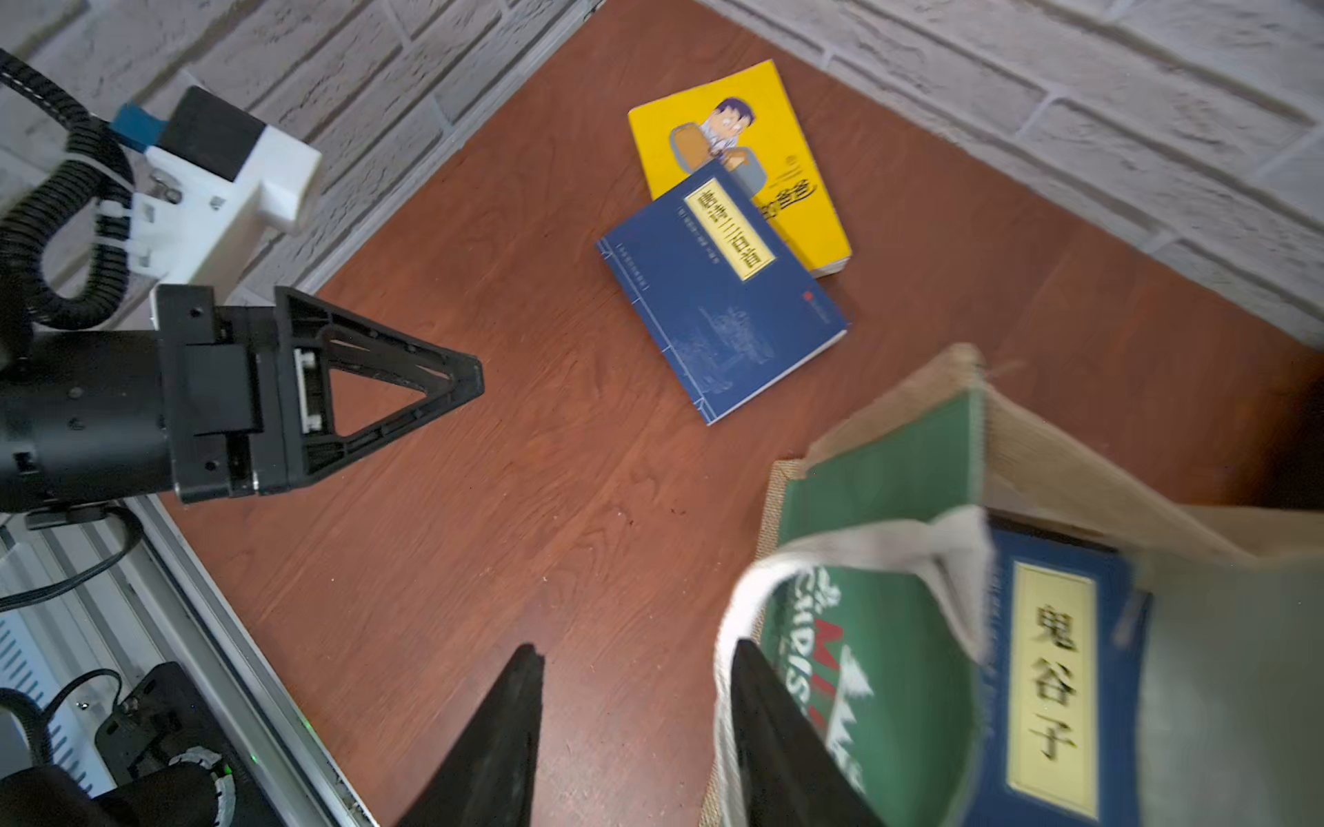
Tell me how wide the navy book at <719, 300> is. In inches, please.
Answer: Around 5.1 in, I'd say.
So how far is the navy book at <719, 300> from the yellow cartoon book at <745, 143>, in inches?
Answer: About 6.1 in, straight-line.
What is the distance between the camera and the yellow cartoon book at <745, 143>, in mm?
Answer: Maybe 429 mm.
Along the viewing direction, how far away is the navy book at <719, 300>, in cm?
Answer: The depth is 38.3 cm.
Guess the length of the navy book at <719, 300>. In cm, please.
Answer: 18.3 cm end to end.
